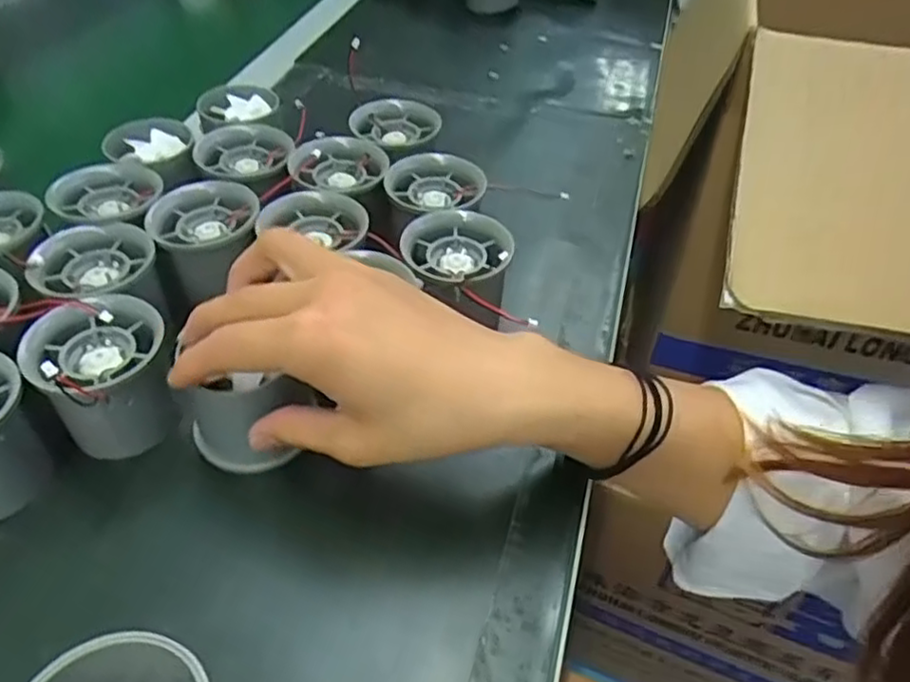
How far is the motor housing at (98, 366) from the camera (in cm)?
30.5
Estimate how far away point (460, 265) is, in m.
0.342
